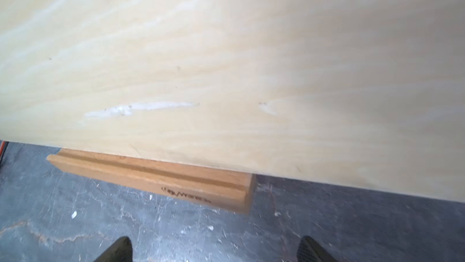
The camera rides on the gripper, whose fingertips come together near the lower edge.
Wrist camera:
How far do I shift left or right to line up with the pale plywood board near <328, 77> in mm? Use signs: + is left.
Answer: -38
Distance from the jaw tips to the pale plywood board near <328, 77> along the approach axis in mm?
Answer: 7
